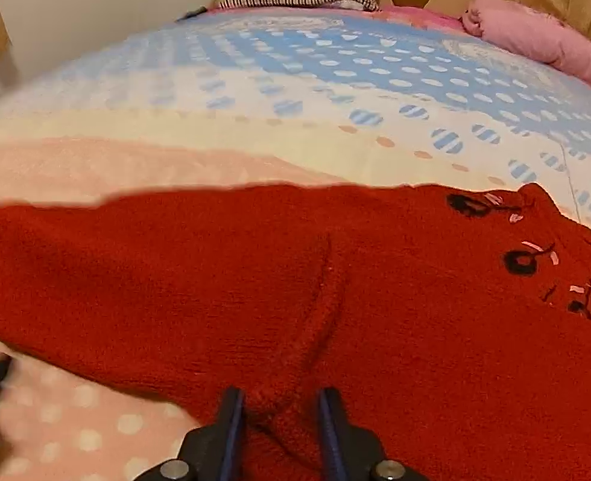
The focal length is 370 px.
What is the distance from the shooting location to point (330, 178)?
251 millimetres

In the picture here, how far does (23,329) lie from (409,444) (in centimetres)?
18.7

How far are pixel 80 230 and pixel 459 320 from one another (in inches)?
8.57

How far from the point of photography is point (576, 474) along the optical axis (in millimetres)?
93

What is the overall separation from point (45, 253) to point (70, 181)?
104 millimetres

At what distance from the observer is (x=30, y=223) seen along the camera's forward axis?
0.698ft

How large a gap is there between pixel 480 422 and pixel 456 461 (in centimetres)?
1.9

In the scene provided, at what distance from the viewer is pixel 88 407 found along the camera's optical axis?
123mm

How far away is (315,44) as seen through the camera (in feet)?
2.01

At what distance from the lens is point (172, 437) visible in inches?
4.55

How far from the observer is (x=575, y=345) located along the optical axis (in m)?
0.14

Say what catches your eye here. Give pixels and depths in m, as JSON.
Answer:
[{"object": "sweater", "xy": [281, 414], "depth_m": 0.119}]

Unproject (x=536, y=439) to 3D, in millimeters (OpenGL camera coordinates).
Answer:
(97, -72, -108)

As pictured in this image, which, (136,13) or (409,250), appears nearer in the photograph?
(409,250)

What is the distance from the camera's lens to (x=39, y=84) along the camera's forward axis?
615 mm

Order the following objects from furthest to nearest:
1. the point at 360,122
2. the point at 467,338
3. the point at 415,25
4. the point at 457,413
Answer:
1. the point at 415,25
2. the point at 360,122
3. the point at 467,338
4. the point at 457,413

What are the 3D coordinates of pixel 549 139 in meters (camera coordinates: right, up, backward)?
(0.291, 0.130, -0.347)

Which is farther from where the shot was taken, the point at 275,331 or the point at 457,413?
the point at 275,331
